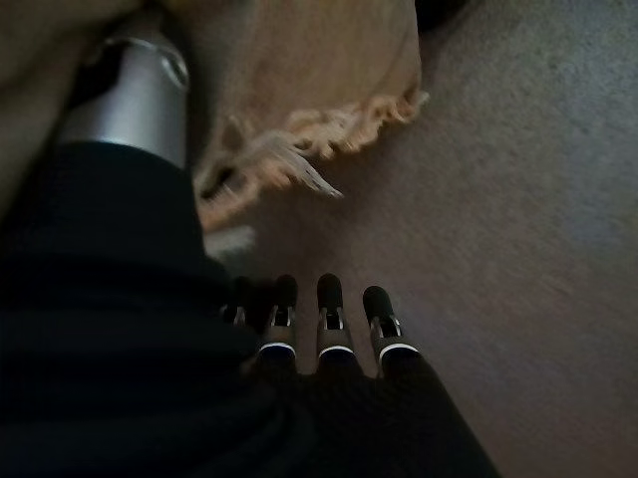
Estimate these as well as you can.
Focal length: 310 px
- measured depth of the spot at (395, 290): 359 millimetres
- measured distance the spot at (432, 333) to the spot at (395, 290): 68 millimetres
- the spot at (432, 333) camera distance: 368 millimetres
